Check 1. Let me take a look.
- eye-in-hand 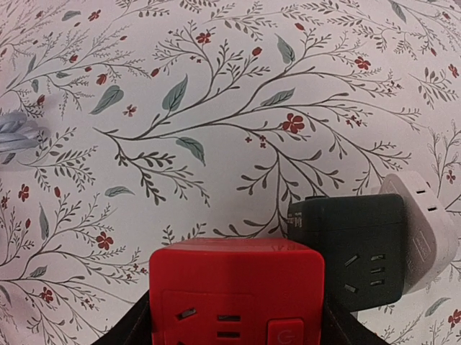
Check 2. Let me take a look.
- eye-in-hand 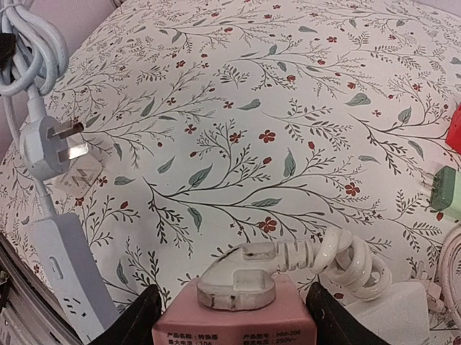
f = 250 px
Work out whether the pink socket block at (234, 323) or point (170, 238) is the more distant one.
Point (170, 238).

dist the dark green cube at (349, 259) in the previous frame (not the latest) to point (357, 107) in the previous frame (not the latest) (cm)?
approx 12.4 cm

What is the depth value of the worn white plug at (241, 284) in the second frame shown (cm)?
The depth is 8.9 cm.

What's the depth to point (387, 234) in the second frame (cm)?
It's roughly 19.0 cm from the lens.

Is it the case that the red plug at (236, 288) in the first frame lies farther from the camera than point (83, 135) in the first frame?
nope

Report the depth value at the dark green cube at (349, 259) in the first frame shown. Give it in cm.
Somewhere near 9.5 cm.

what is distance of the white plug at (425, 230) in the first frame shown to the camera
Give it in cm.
Looks like 9.0 cm.

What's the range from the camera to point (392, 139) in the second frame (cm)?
22.7 cm from the camera.

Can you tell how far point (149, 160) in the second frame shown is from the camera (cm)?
Depth: 28.4 cm.

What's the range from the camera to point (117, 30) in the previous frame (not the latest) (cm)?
Around 19.8 cm.

